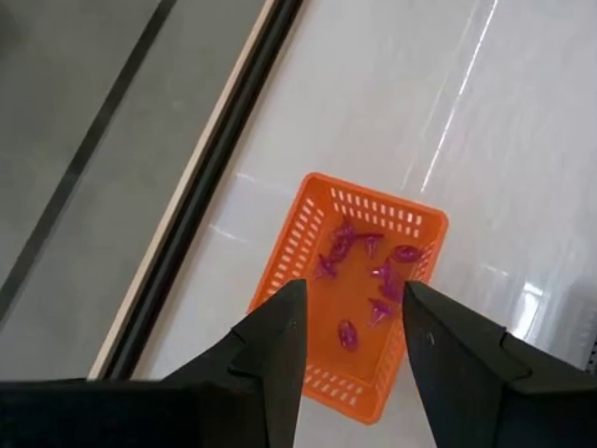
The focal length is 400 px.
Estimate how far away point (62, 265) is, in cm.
143.9
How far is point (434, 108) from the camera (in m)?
0.368
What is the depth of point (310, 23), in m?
0.422
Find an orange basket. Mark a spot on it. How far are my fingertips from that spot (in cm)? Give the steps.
Where the fingertips would meet: pixel (356, 298), depth ≈ 11.0 cm
Orange basket: pixel (350, 377), depth ≈ 31.9 cm
Forward = object depth - fingertip depth = 31.9 - 11.0 = 20.9 cm
Right of the fingertips ≈ 1.4 cm
Down from the fingertips ≈ 9.9 cm
Total distance = √(forward² + right² + down²) = √(20.9² + 1.4² + 9.9²) = 23.2 cm
